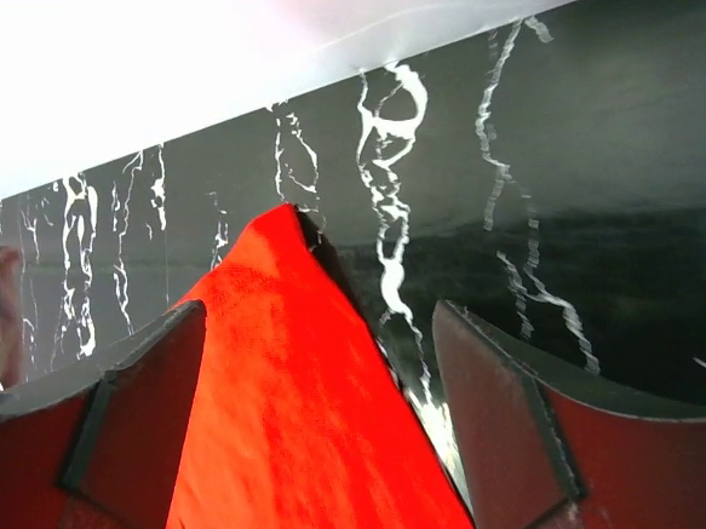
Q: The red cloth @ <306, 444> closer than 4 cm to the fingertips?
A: No
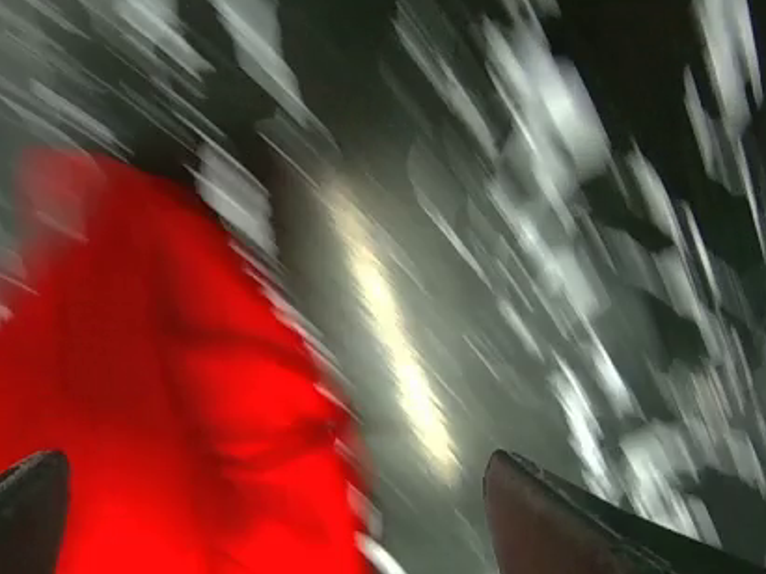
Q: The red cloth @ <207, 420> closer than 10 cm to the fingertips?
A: No
